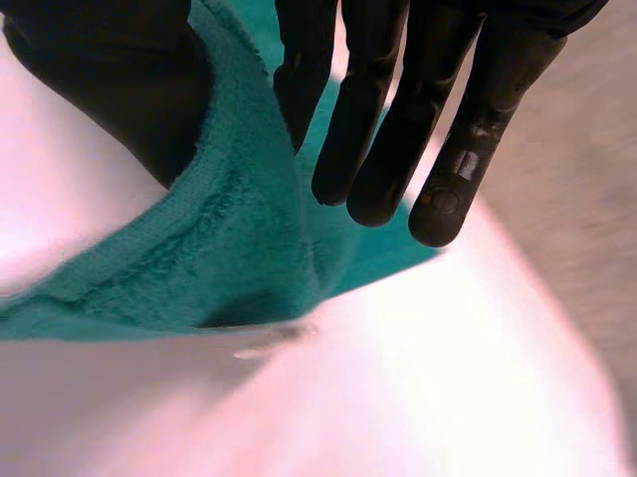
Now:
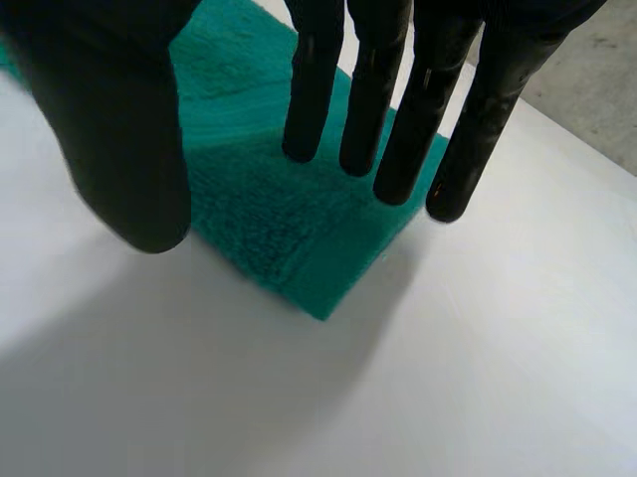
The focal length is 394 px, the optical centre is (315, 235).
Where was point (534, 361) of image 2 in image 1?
out of view
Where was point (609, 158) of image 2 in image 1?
[575, 322]
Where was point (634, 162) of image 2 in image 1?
[594, 333]
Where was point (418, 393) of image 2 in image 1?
out of view
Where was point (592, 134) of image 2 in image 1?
[567, 296]
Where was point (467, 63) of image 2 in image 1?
[479, 195]
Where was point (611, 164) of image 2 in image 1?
[575, 330]
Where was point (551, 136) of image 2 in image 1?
[530, 298]
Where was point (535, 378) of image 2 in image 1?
out of view
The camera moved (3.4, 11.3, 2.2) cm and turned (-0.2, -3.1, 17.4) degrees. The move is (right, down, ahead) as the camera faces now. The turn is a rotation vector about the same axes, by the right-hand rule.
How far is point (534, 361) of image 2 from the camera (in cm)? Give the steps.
Match in image 1: out of view, so can't triangulate
Estimated depth ≈ 19.5 cm
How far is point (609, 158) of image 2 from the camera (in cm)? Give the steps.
Match in image 1: (575, 322)
Lens distortion: small
Without the rotation = (575, 322) rotated by (0.2, 3.1, -17.4) degrees = (621, 236)
Parallax in y = 236 − 158 = 78 px
Pixels from centre = 236 − 235 = 1 px
Depth = (focal length × move down − pixels from centre × move ahead) ÷ parallax = (394 × 11.3 − 1 × 2.2) ÷ 78 = (4452.2 − 2.2) ÷ 78 = 4450 ÷ 78 = 57.1 cm
